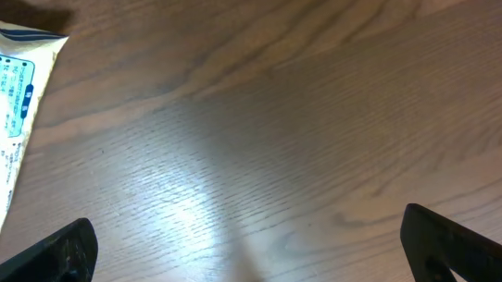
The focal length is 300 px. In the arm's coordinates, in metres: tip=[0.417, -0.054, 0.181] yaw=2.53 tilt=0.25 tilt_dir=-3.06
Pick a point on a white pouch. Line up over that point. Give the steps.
White pouch: at (0, 54)
Where the gripper would land: (201, 112)
Error right in the picture ≈ -0.133 m
Error up in the picture ≈ 0.053 m
Picture right, in the arm's axes = (cos(yaw), sin(yaw)) = (cos(2.53), sin(2.53)) = (-0.819, 0.574)
Picture up, in the arm's axes = (-sin(yaw), cos(yaw)) = (-0.574, -0.819)
Move = error right × picture right + error up × picture up = -0.133 × (-0.819, 0.574) + 0.053 × (-0.574, -0.819) = (0.079, -0.120) m
Target = tip + move = (0.417, -0.054) + (0.079, -0.120) = (0.496, -0.174) m
Length of the move = √(0.079² + (-0.120)²) = 0.144 m
Lined up to begin with (within 0.02 m)? 0.144 ≥ 0.02, so no
